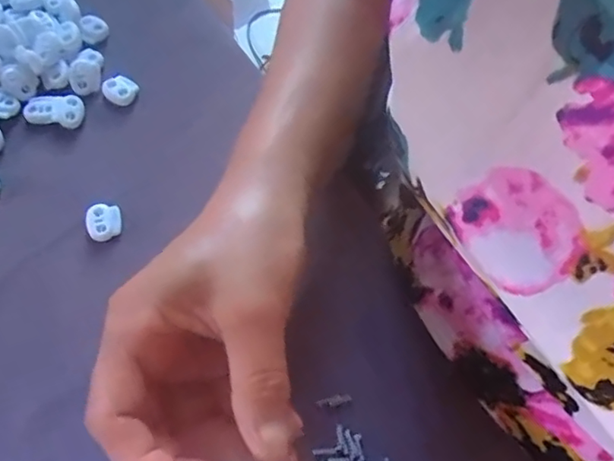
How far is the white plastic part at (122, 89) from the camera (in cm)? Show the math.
Endpoints: (103, 82), (135, 99)
Physical size ~ 2.3 cm
Apparent size = sqrt((135 - 103)**2 + (99 - 82)**2) = 36 px
Focal length ~ 580 px
Depth = focal length * physical size / apparent size = 580 * 2.3 / 36 = 37.1 cm
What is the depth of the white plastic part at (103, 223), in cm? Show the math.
Endpoints: (102, 203), (102, 242)
Physical size ~ 2.2 cm
Apparent size = 242 - 203 = 39 px
Depth = focal length * physical size / apparent size = 580 * 2.2 / 39 = 32.7 cm
